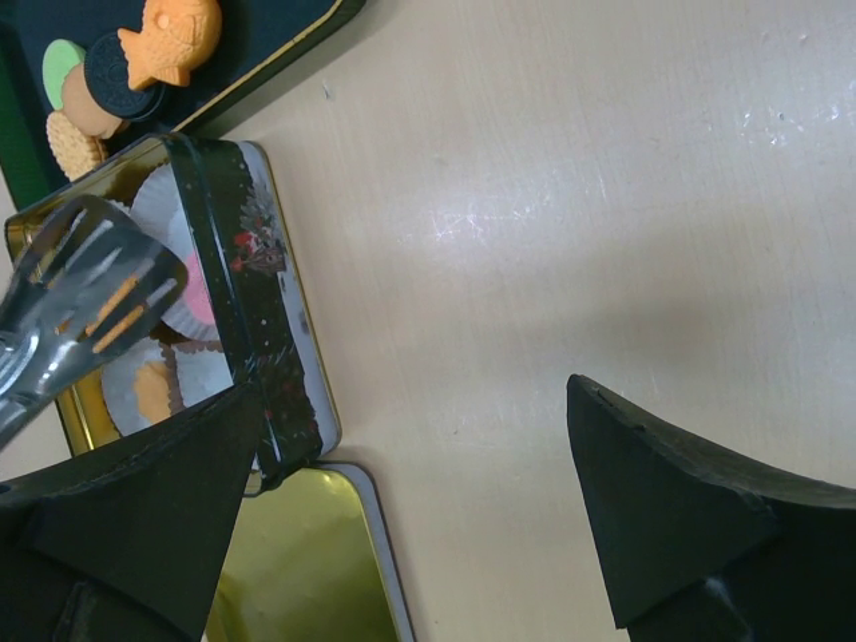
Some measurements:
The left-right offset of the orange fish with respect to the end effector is 11.4 centimetres left.
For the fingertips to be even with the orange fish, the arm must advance 18.7 centimetres.
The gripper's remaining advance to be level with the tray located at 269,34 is 18.6 centimetres.
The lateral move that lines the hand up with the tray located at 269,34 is 7.1 centimetres left.
